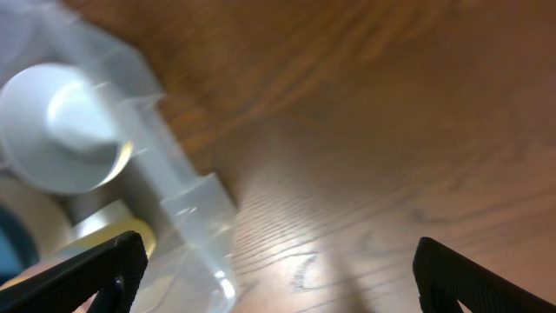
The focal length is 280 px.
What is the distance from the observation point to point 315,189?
331 millimetres

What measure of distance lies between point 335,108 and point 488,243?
0.247m

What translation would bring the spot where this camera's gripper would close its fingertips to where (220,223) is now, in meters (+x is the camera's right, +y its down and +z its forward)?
(-0.061, 0.041, 0.218)

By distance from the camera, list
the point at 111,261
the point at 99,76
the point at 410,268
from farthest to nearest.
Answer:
1. the point at 410,268
2. the point at 99,76
3. the point at 111,261

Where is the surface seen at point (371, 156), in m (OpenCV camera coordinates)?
(0.109, 0.001, 0.320)

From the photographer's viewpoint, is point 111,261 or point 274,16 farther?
point 274,16

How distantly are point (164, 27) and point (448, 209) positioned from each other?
1.250ft

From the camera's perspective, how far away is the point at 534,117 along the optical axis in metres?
0.303

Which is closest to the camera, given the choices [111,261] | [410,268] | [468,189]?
[111,261]

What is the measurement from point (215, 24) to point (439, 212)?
33.1 cm

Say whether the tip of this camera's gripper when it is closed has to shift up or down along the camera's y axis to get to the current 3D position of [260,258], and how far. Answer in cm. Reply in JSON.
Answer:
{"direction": "down", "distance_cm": 9.5}

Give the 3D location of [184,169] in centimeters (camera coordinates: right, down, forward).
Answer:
(-10.8, 1.6, 33.3)

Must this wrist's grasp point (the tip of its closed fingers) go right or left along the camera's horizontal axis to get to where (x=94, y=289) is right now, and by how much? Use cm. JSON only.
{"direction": "left", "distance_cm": 4.9}

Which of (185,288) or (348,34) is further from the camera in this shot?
(185,288)

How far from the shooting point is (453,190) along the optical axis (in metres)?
0.323

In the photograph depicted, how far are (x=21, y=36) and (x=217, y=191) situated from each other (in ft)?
0.876

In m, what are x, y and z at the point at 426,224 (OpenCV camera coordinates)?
(0.180, 0.083, 0.333)

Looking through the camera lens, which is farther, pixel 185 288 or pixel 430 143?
pixel 185 288

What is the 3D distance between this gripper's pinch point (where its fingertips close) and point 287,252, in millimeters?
269

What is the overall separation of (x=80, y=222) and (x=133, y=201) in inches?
3.08

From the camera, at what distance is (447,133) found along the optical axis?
0.311 meters

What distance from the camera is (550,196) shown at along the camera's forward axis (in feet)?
1.047

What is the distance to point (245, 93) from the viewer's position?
313 millimetres

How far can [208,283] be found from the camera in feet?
1.190

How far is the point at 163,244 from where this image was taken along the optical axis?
354 mm

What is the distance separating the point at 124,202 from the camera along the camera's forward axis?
34.4cm

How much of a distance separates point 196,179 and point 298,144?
0.417 feet
